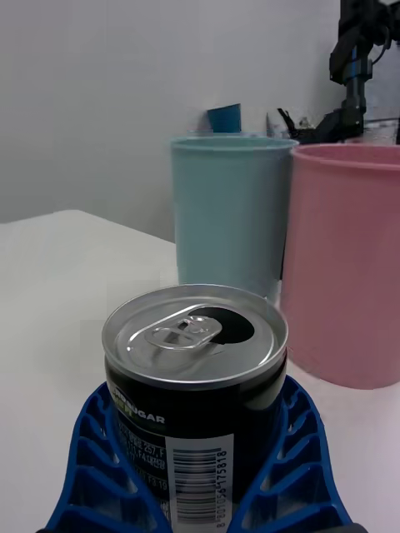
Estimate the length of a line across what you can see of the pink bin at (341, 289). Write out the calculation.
Physical size ≈ 26.4 cm
Edges: (340, 145), (340, 384)
Size in the image = 384 - 145 = 239 px
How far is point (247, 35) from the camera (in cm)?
198.5
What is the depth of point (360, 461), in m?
0.263
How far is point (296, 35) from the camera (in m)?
2.361
